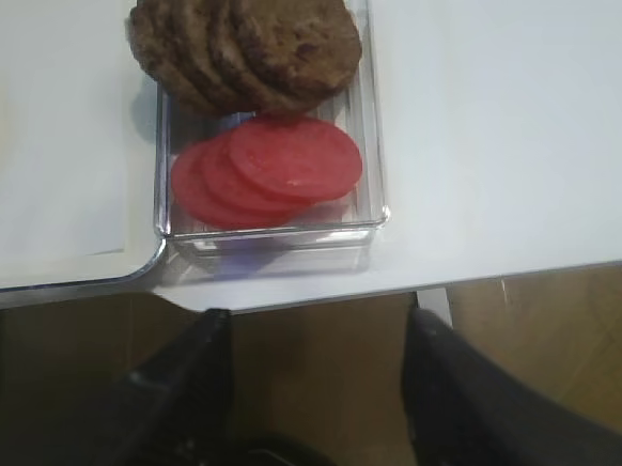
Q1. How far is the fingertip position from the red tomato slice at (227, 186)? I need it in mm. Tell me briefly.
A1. Approximately 196 mm.

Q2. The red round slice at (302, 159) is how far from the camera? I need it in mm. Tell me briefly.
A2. Depth: 321 mm.

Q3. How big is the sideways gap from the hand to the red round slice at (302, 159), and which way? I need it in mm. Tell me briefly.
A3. Approximately 8 mm left.

